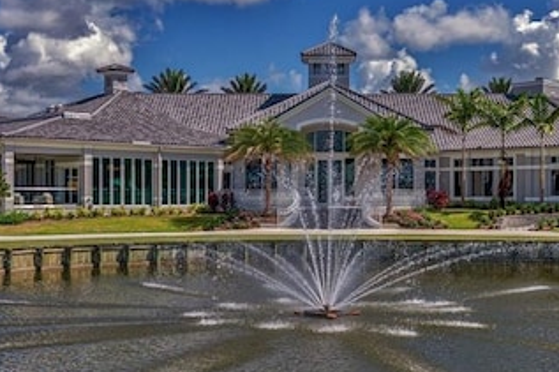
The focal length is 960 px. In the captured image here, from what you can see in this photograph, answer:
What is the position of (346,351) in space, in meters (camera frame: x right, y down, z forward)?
(1.58, 3.90, 22.68)

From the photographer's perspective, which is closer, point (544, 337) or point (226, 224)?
point (544, 337)

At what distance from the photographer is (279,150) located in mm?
61620

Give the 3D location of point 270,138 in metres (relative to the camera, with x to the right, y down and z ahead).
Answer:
(-0.54, -3.01, 61.02)

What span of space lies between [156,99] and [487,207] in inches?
1118

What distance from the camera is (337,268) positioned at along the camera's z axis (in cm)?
4150

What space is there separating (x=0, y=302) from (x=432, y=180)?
47.9 m

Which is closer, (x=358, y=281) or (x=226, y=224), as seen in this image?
(x=358, y=281)

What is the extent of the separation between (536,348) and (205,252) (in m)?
25.8

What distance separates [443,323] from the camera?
26.9 m

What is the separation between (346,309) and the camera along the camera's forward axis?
96.6 ft

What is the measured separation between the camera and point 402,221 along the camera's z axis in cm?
5931

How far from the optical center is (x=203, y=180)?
68.6 meters

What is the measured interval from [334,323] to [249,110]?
167 ft

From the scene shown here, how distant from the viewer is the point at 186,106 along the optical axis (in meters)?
77.6

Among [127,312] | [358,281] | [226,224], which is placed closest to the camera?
[127,312]

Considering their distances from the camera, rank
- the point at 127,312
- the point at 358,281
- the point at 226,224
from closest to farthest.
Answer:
the point at 127,312 < the point at 358,281 < the point at 226,224

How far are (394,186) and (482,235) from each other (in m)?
15.6

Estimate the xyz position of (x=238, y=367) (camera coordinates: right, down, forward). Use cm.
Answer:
(-88, 395, 2107)

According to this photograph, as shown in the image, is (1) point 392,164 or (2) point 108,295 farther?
(1) point 392,164

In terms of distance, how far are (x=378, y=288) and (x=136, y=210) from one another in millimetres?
30285

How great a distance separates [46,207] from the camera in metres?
59.8

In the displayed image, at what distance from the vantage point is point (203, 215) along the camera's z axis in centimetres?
6238
